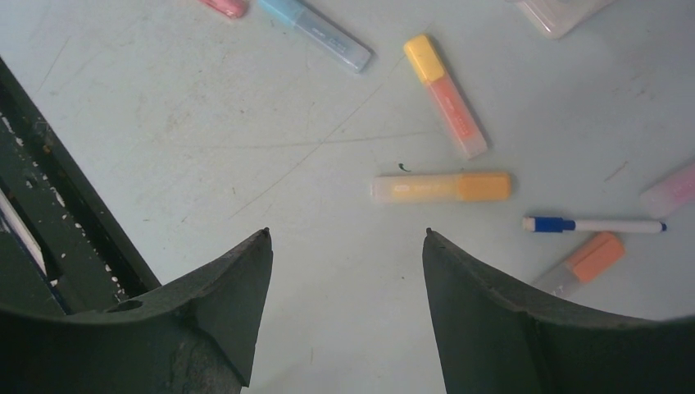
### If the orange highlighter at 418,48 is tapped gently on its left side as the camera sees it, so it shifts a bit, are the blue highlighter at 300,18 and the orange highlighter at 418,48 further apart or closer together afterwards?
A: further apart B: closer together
A

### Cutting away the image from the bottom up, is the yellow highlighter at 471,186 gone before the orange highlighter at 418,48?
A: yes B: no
A

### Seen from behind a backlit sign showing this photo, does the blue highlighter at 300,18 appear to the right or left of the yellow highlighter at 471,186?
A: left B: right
B

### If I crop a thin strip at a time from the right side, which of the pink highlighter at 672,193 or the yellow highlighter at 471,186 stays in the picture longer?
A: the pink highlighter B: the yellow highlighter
B

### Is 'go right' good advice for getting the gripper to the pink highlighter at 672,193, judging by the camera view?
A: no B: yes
B

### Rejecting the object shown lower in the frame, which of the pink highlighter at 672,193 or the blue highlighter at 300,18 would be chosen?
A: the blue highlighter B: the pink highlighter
A

